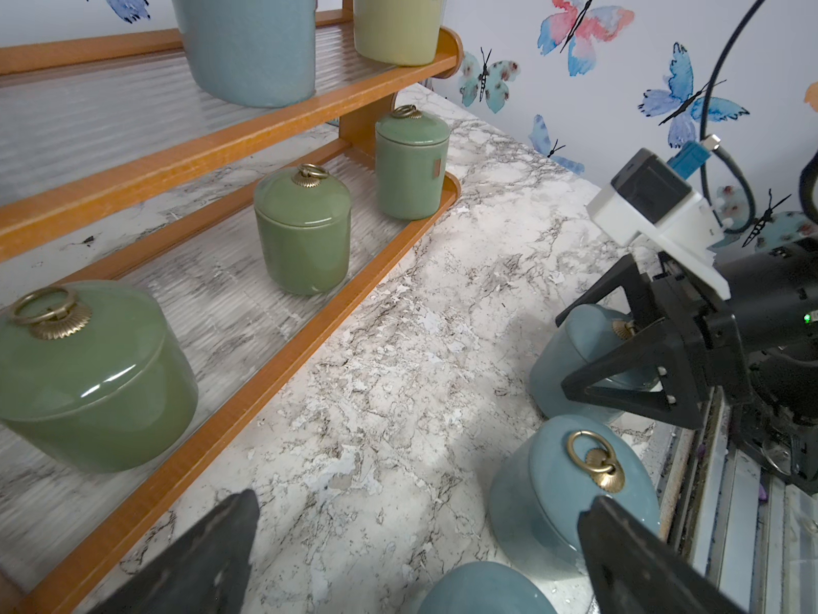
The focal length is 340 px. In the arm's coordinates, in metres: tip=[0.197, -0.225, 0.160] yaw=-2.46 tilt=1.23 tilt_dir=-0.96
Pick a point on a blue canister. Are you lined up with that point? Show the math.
Blue canister: at (572, 463)
Spot straight below the gripper: (365, 587)
Gap right in the picture ~ 0.099 m
Gap up in the picture ~ 0.042 m
Picture right, in the arm's axes = (cos(yaw), sin(yaw)) = (cos(-2.46), sin(-2.46)) = (-0.777, -0.630)
Picture up, in the arm's axes = (-sin(yaw), cos(yaw)) = (0.630, -0.777)
Move = gap right * picture right + gap up * picture up = 0.099 * (-0.777, -0.630) + 0.042 * (0.630, -0.777) = (-0.050, -0.095) m
New position = tip + move = (0.197, -0.225) + (-0.050, -0.095) = (0.147, -0.320) m
Length of the move = sqrt((-0.050)**2 + (-0.095)**2) = 0.107 m
Lined up (within 0.02 m)? 0.107 >= 0.02, so no
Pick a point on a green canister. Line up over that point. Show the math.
Green canister: at (75, 367)
Spot straight below the gripper: (365, 587)
Gap right in the picture ~ -0.143 m
Gap up in the picture ~ 0.058 m
Picture right, in the arm's axes = (cos(yaw), sin(yaw)) = (cos(-2.46), sin(-2.46)) = (-0.777, -0.630)
Picture up, in the arm's axes = (-sin(yaw), cos(yaw)) = (0.630, -0.777)
Move = gap right * picture right + gap up * picture up = -0.143 * (-0.777, -0.630) + 0.058 * (0.630, -0.777) = (0.148, 0.045) m
New position = tip + move = (0.197, -0.225) + (0.148, 0.045) = (0.345, -0.180) m
Length of the move = sqrt(0.148**2 + 0.045**2) = 0.155 m
Already lined up (within 0.02 m)? 0.155 >= 0.02, so no
